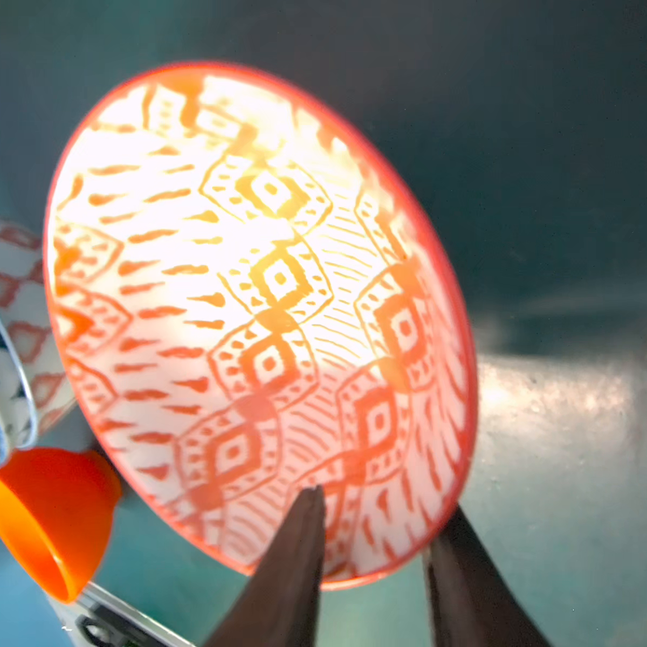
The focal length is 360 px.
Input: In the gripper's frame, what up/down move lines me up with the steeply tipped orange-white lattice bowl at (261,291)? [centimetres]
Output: up by 4.2 cm
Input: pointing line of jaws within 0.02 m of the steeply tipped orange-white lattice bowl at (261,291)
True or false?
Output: false
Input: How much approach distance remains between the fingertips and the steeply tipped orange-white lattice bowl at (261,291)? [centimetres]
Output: about 4.2 cm
